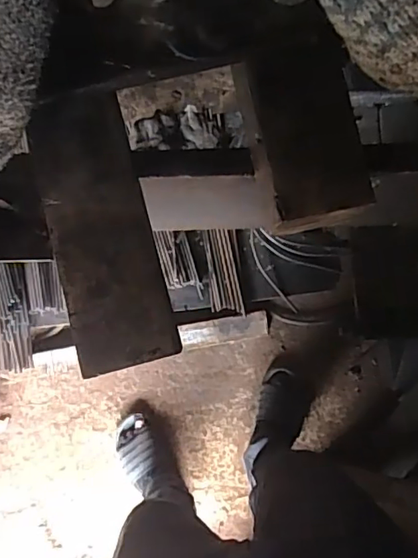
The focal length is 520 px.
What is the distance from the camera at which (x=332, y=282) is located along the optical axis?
87.1cm

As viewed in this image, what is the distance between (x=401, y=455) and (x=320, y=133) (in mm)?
1069

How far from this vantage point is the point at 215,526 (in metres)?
1.21

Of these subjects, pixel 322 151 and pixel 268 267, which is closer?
pixel 322 151

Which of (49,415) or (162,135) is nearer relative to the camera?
(162,135)

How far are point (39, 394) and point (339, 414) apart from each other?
0.70 metres

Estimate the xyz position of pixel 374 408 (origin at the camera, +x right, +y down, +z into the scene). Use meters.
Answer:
(0.367, 0.287, 1.211)

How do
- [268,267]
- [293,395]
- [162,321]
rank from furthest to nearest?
[293,395], [268,267], [162,321]

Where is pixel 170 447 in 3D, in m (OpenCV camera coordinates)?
(-0.090, 0.386, 1.231)

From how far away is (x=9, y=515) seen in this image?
1.22 metres

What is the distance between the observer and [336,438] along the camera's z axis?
4.036 ft

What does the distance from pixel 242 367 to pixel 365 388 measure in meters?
0.28

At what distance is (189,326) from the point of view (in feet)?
3.91

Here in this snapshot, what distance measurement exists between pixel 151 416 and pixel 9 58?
1132 millimetres

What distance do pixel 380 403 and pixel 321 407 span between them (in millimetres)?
129

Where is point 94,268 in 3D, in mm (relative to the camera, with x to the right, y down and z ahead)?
(-56, -5, 254)

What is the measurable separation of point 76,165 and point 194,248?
23.39 inches

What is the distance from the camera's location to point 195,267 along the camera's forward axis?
0.85 metres

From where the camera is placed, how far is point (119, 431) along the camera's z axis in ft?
3.97

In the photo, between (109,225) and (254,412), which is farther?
(254,412)

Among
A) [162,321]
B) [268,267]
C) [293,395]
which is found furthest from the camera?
[293,395]

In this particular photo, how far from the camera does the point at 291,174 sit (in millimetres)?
258

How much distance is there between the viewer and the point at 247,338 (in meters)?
1.21
